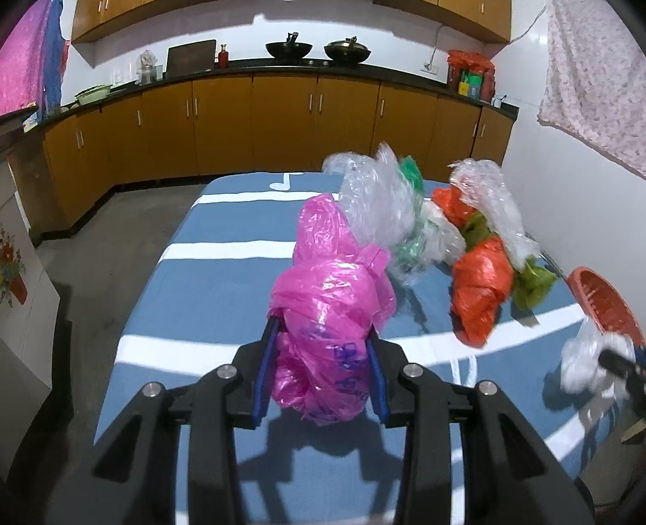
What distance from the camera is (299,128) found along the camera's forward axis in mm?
1414

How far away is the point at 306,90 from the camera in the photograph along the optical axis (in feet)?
4.142

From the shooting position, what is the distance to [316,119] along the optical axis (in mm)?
1391

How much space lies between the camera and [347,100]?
1324 millimetres

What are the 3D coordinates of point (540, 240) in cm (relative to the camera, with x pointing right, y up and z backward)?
(154.0, 15.6, -132.5)

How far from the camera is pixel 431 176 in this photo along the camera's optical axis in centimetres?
170.3

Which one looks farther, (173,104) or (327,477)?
(173,104)

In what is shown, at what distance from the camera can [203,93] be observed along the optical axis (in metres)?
1.168

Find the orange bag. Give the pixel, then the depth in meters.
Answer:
(483, 287), 0.191 meters

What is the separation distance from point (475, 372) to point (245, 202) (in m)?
0.355

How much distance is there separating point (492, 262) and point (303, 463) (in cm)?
22.0

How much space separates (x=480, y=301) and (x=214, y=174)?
1708 mm

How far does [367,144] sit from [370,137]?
0.056 metres

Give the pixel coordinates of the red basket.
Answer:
[601, 297]

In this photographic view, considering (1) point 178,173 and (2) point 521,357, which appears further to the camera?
(1) point 178,173

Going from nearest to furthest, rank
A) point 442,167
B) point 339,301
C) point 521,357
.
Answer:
point 339,301, point 521,357, point 442,167

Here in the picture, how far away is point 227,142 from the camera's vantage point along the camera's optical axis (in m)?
1.403

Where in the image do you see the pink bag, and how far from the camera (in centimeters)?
(328,322), 9.8 centimeters

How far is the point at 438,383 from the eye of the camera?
0.068 metres

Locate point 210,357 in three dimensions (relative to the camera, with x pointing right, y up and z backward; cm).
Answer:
(-8.4, -7.1, -16.9)
